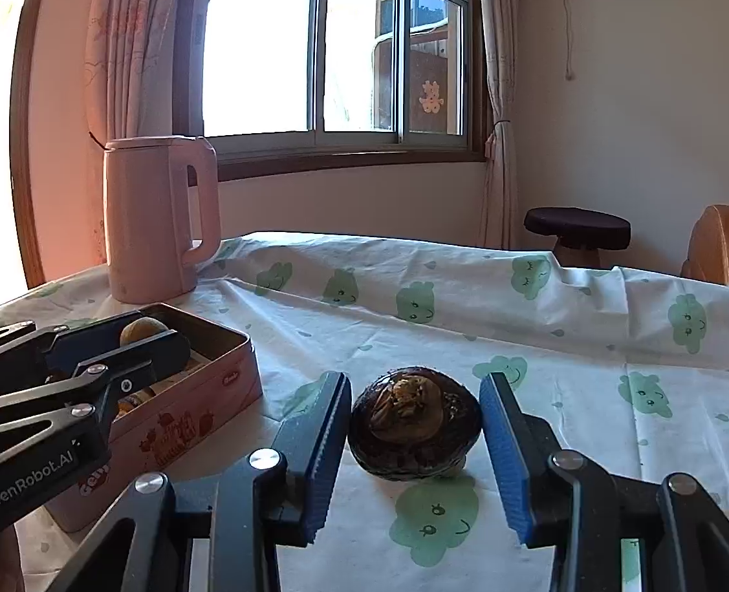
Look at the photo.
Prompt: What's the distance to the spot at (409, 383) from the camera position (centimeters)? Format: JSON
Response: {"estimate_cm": 11.4}

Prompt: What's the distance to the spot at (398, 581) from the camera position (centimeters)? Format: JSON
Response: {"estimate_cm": 15.1}

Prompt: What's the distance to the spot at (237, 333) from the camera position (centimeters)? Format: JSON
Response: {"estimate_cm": 29.8}

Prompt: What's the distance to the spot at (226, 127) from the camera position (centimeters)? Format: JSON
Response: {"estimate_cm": 127.6}

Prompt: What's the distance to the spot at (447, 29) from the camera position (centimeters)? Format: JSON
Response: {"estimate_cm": 193.9}

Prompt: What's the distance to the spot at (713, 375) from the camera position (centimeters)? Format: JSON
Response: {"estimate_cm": 25.5}

